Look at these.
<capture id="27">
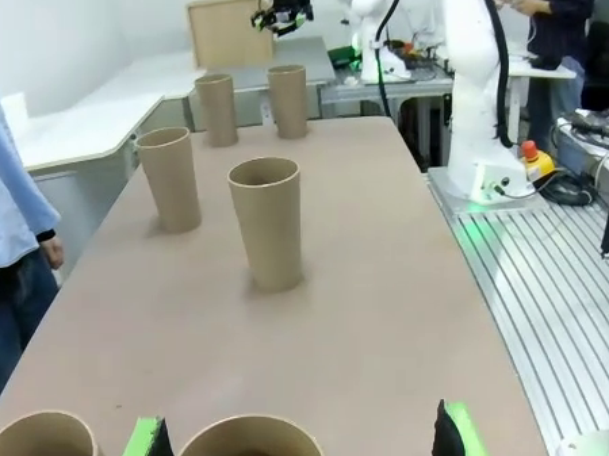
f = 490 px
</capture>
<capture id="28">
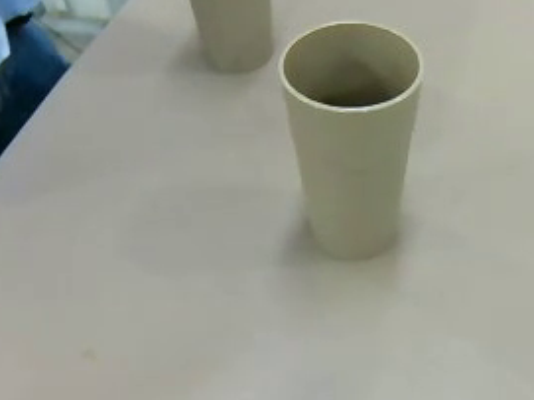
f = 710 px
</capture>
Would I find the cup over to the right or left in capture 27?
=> left
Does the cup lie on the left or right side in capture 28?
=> right
